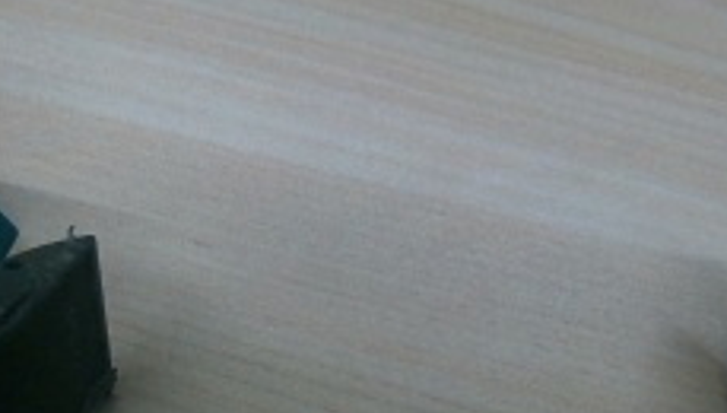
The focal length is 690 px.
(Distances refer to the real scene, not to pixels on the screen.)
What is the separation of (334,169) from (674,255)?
0.183 feet

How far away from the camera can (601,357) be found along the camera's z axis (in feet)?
0.330

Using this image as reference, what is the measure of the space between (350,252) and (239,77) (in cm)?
4.0

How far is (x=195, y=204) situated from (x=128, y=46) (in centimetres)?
3.7

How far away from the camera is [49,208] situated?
11.2 cm

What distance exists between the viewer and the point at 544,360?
100 mm

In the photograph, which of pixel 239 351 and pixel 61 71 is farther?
pixel 61 71

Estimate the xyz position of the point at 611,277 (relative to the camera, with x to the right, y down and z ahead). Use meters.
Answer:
(0.038, 0.011, 0.106)

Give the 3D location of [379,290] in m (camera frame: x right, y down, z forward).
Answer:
(0.002, 0.013, 0.106)

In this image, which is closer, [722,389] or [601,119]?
[722,389]

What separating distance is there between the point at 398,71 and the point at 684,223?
0.055 meters

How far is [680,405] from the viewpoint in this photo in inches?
3.83

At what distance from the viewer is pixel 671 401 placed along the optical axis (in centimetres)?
9.8

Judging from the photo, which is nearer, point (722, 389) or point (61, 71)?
point (722, 389)

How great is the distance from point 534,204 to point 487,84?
0.025 metres

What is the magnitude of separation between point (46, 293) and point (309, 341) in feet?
0.135

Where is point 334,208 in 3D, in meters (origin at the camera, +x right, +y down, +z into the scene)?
(-0.005, 0.000, 0.112)

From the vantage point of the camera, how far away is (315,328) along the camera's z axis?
10.3 cm

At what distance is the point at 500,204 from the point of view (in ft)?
0.369

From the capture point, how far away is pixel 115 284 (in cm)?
10.6

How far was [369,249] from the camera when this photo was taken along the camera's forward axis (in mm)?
109
